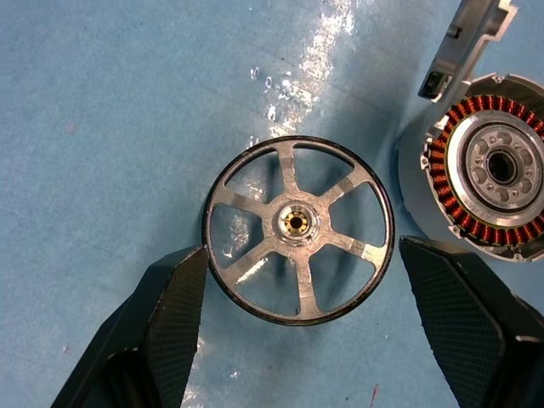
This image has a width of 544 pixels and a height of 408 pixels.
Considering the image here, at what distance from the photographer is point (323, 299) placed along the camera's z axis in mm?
174

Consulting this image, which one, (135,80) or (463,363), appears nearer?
(463,363)

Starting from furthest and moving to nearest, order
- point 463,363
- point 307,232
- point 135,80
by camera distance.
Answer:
point 135,80 → point 307,232 → point 463,363

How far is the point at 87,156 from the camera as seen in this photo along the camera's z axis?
6.28 inches

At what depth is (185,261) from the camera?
0.089m

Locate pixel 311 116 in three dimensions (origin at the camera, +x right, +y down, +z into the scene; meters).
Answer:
(0.021, -0.049, 0.179)

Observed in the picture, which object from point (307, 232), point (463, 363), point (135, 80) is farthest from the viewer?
point (135, 80)

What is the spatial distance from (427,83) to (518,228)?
99mm

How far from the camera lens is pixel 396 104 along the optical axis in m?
0.189

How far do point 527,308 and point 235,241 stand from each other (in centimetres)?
12.3

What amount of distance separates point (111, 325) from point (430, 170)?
0.151 m

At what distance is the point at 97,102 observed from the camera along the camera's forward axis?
0.162 meters

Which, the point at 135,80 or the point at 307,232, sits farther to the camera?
the point at 135,80

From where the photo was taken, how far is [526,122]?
174mm

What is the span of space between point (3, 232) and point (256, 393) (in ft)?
0.467

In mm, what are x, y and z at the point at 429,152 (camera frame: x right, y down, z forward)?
(77, -27, 164)

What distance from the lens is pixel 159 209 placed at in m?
0.162

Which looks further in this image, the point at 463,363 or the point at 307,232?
the point at 307,232

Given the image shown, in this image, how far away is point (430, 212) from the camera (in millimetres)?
158

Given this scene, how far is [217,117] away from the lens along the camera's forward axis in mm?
170

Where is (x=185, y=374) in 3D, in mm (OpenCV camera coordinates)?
(-21, 41, 82)

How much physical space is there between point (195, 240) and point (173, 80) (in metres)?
0.081

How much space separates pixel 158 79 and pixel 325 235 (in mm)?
113
